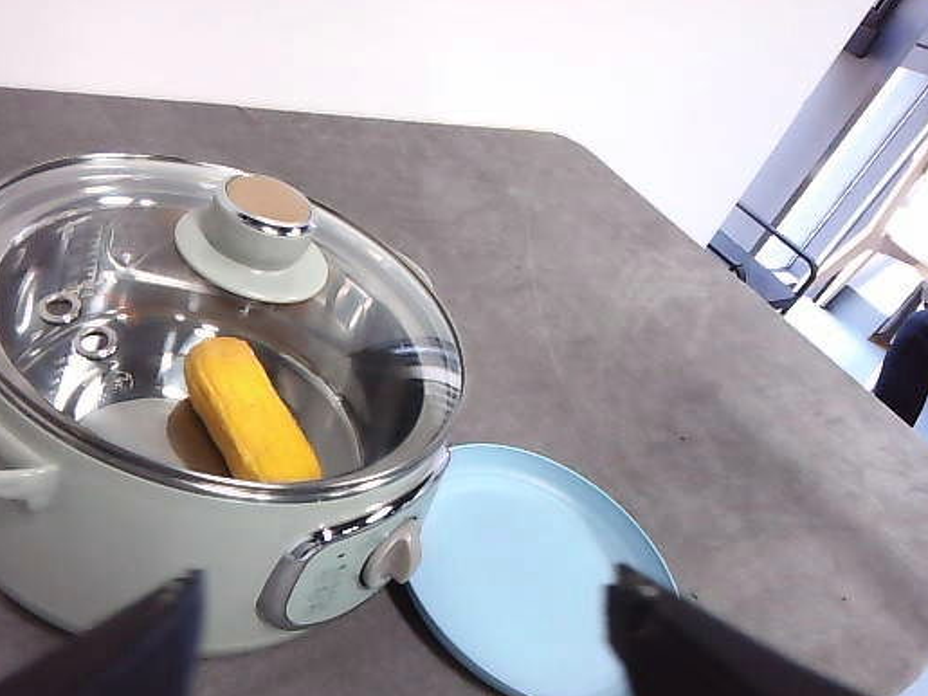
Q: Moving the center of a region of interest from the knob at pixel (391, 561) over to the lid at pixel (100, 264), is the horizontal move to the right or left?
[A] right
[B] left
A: B
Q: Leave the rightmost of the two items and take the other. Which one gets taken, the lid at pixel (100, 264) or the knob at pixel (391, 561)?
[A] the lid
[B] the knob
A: A
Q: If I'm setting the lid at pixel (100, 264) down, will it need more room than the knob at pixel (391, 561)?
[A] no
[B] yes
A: B
